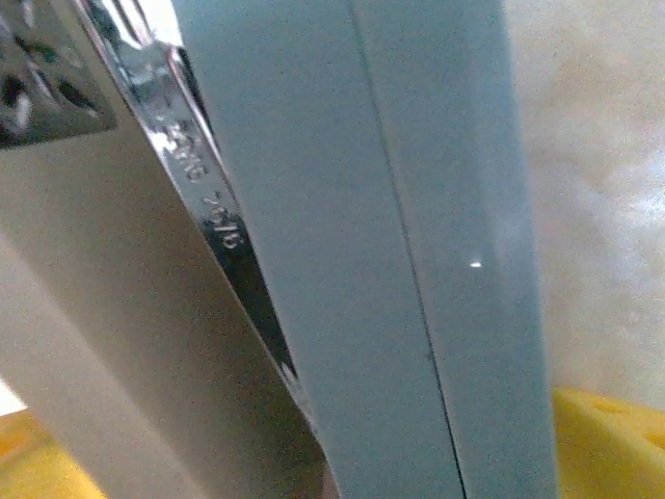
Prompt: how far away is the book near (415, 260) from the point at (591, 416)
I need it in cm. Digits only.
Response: 5.7

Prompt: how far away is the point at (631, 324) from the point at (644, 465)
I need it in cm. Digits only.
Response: 2.9

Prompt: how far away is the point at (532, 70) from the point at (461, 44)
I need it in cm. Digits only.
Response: 3.5

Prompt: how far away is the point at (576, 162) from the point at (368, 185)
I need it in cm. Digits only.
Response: 4.8

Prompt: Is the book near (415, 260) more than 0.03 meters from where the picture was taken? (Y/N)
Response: Y

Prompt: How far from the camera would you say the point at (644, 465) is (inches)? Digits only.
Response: 2.4

